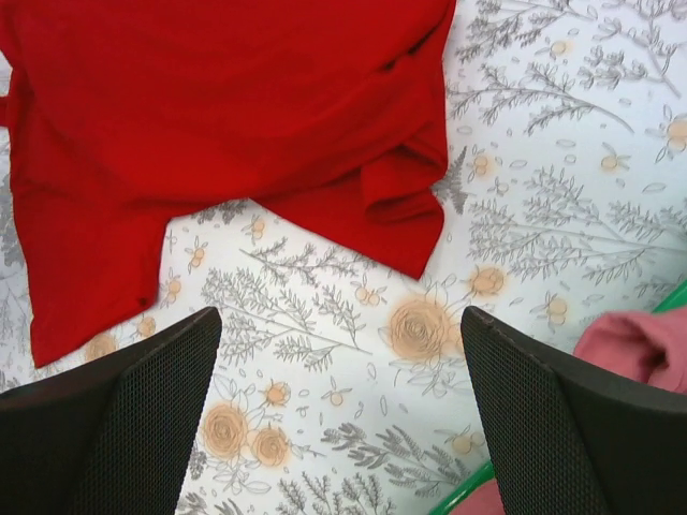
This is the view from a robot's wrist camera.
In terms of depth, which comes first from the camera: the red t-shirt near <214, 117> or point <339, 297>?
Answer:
point <339, 297>
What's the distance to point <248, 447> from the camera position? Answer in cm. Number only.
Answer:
31.7
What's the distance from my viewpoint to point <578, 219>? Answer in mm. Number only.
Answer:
266
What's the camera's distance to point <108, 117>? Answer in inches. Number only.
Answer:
16.3
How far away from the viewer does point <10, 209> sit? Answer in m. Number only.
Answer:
0.456
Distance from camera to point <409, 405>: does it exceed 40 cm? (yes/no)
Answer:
no
